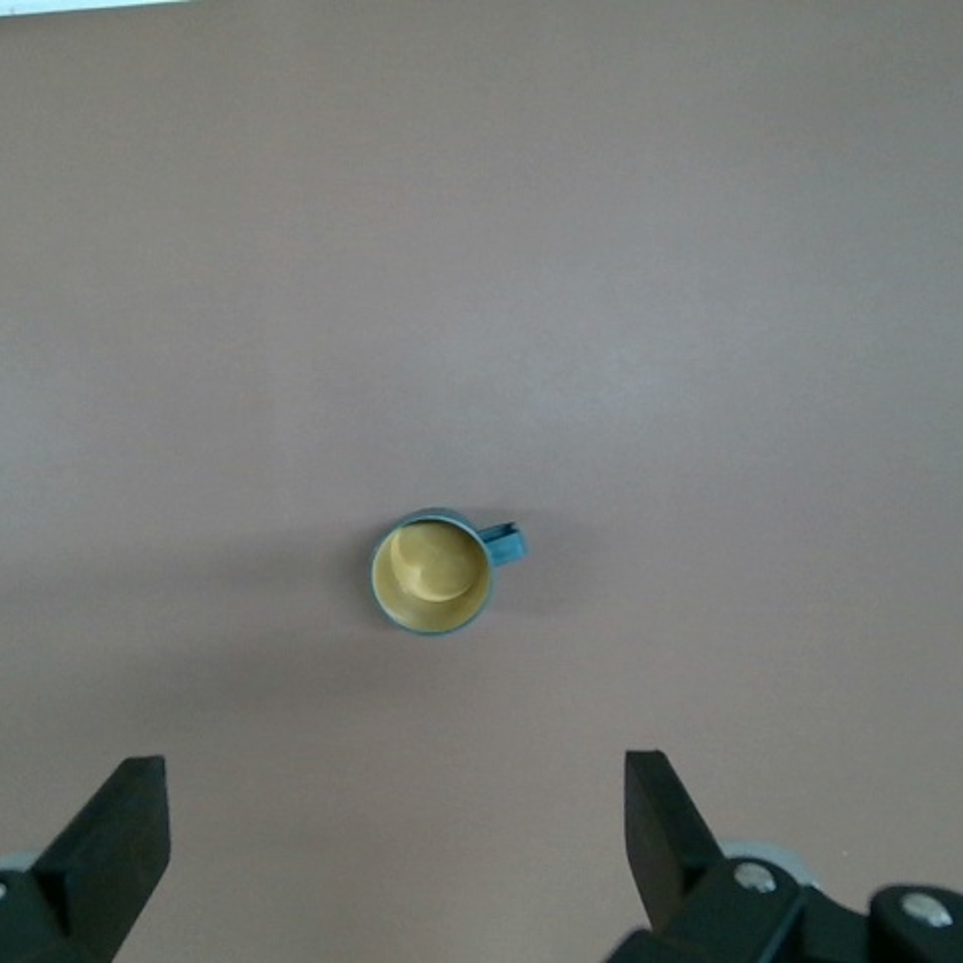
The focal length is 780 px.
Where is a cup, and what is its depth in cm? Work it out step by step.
Pixel: (436, 562)
Endpoints: (394, 623), (470, 524)
Size in pixels = √((470 − 394)² + (623 − 524)²) = 125 px
Real size ≈ 9.1 cm
Distance = focal length × real size / size in pixels = 780 × 9.1 / 125 = 56.8 cm
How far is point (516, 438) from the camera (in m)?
0.605
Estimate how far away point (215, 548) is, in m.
0.615
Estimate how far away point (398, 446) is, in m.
0.608
